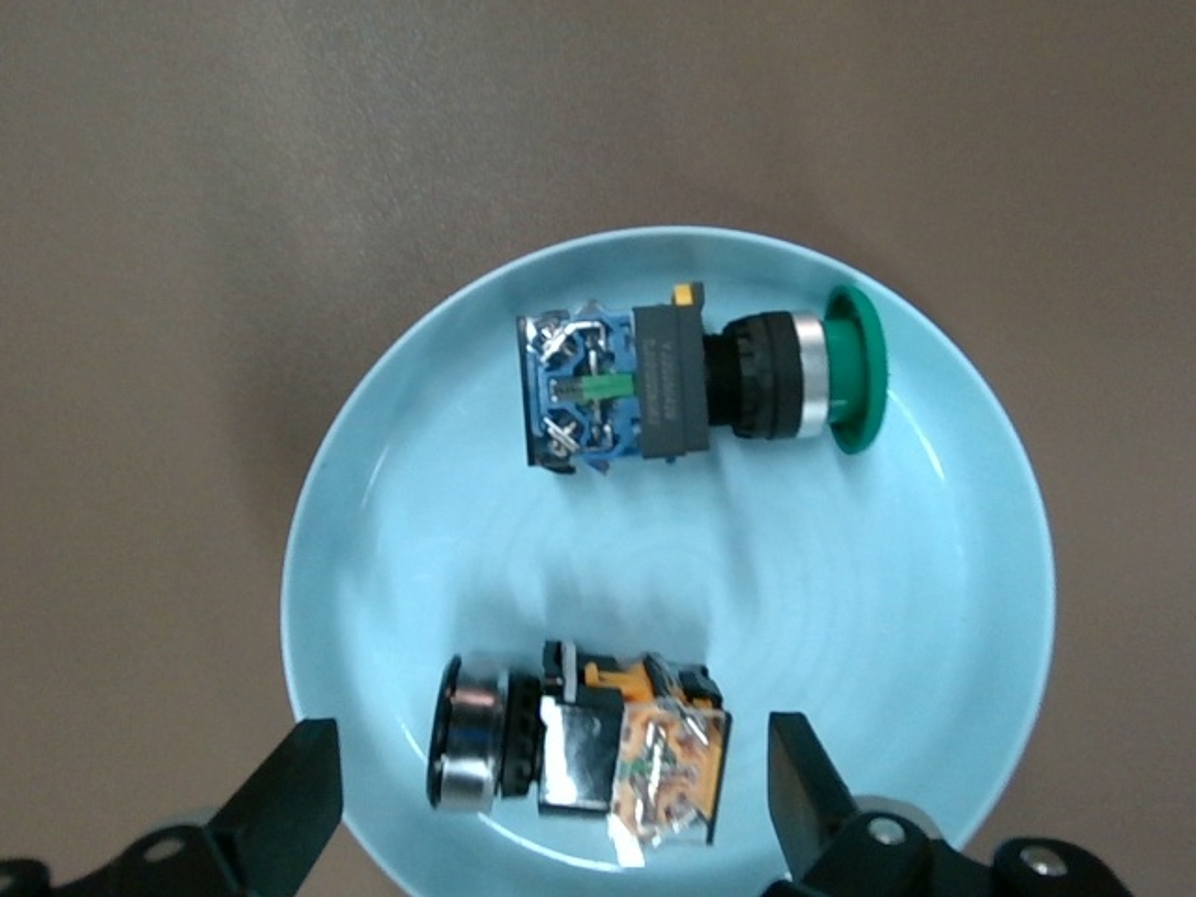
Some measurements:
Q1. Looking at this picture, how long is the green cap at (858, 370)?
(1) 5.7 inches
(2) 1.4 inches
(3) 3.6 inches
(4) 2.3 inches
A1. (2) 1.4 inches

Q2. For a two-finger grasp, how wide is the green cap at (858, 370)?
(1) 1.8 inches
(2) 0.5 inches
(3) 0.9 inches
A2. (2) 0.5 inches

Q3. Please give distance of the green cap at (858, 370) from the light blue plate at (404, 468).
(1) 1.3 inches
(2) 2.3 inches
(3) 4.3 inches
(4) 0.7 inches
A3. (3) 4.3 inches

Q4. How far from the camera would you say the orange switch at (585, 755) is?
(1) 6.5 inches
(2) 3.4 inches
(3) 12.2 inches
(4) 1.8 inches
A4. (1) 6.5 inches

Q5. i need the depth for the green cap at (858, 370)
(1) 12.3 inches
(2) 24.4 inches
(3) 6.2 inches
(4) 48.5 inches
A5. (3) 6.2 inches

